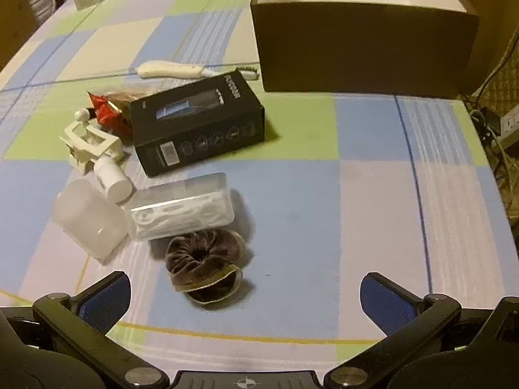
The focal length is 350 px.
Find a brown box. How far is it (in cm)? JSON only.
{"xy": [352, 13], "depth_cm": 30.8}
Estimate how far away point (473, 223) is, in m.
0.271
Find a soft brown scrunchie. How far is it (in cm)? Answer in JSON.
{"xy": [200, 261], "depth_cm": 26.3}
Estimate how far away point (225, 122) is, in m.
0.330
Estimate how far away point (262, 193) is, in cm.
32.3
